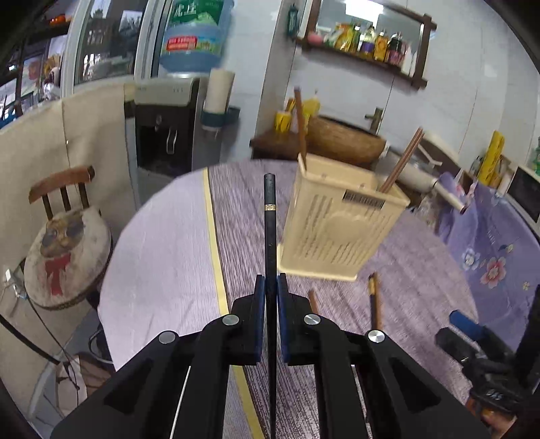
[INFO] farther one between the black chopstick seen at <270, 233> and the cream holder seen at <338, 233>: cream holder
[INFO] front-most of the point at <225, 250>, the point at <441, 158>: point at <225, 250>
[INFO] the point at <134, 259> camera range (centimeters): 25.4
[INFO] the point at <410, 178> distance to camera (centimeters): 69.8
[INFO] the black chopstick seen at <270, 233> to the point at <225, 250> dist (centimeters): 20.5
[INFO] the point at <286, 352> z-depth (centimeters): 6.1
[INFO] the cream holder seen at <338, 233> → the point at <134, 259> length (centimeters): 28.6
